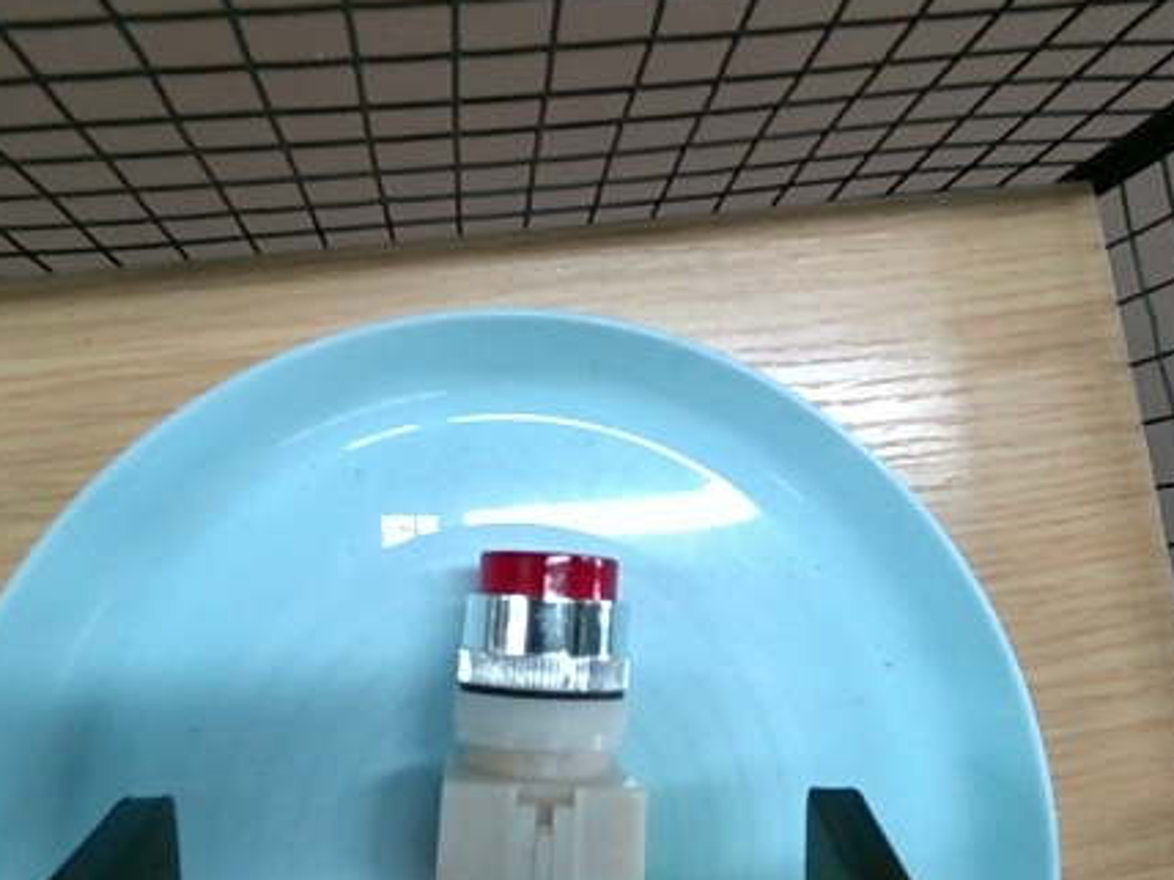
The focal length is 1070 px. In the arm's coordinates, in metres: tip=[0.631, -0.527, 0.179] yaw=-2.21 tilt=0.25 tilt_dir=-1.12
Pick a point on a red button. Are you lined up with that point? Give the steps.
Red button: at (541, 788)
Where the gripper would land: (498, 816)
Gap right in the picture ≈ 0.006 m
Gap up in the picture ≈ 0.005 m
Picture right, in the arm's axes = (cos(yaw), sin(yaw)) = (cos(-2.21), sin(-2.21)) = (-0.597, -0.803)
Picture up, in the arm's axes = (-sin(yaw), cos(yaw)) = (0.803, -0.597)
Move = gap right · picture right + gap up · picture up = 0.006 · (-0.597, -0.803) + 0.005 · (0.803, -0.597) = (0.000, -0.008) m
Goal = tip + move = (0.631, -0.527) + (0.000, -0.008) = (0.631, -0.535) m
Distance to move = √(0.000² + (-0.008)²) = 0.008 m
Lined up (within 0.02 m)? 0.008 < 0.02, so yes
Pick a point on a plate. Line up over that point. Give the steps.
Plate: at (226, 626)
Where the gripper would land: (498, 816)
Gap right in the picture ≈ -0.047 m
Gap up in the picture ≈ 0.028 m
Picture right, in the arm's axes = (cos(yaw), sin(yaw)) = (cos(-2.21), sin(-2.21)) = (-0.597, -0.803)
Picture up, in the arm's axes = (-sin(yaw), cos(yaw)) = (0.803, -0.597)
Move = gap right · picture right + gap up · picture up = -0.047 · (-0.597, -0.803) + 0.028 · (0.803, -0.597) = (0.051, 0.021) m
Goal = tip + move = (0.631, -0.527) + (0.051, 0.021) = (0.682, -0.506) m
Distance to move = √(0.051² + 0.021²) = 0.055 m
Lined up before the move (within 0.02 m)? 0.055 ≥ 0.02, so no
